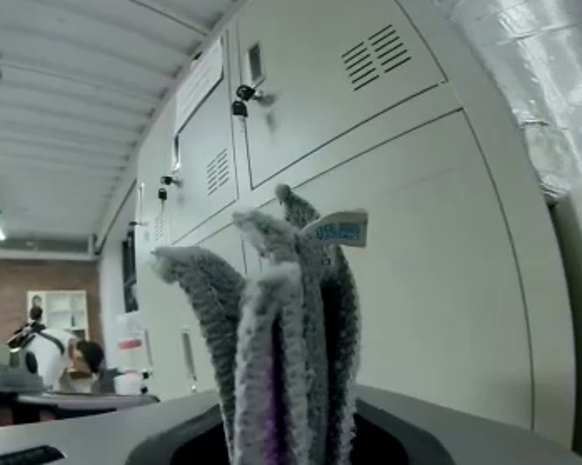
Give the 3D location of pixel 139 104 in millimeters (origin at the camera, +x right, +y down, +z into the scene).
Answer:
(-1229, -1073, 1796)

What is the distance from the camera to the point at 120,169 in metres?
2.54

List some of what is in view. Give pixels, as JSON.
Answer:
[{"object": "small tag", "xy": [337, 229]}, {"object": "cloth", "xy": [280, 350]}]

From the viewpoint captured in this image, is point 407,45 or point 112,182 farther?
point 112,182

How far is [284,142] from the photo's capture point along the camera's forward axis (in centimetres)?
31.0

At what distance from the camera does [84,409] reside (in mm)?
117

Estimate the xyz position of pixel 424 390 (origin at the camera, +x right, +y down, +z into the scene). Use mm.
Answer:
(108, 125, 165)

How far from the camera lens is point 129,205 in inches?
112.50

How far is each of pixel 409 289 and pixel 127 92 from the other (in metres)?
2.30

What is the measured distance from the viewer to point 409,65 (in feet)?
0.68

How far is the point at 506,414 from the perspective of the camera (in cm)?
12.0

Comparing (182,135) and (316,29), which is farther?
(182,135)

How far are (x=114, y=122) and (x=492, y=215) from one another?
260.4 centimetres

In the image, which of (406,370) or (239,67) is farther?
(239,67)

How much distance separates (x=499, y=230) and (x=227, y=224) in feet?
1.09

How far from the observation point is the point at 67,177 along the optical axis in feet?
7.61

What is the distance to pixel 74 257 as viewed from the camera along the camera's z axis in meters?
3.37

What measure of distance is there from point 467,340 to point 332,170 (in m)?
0.20
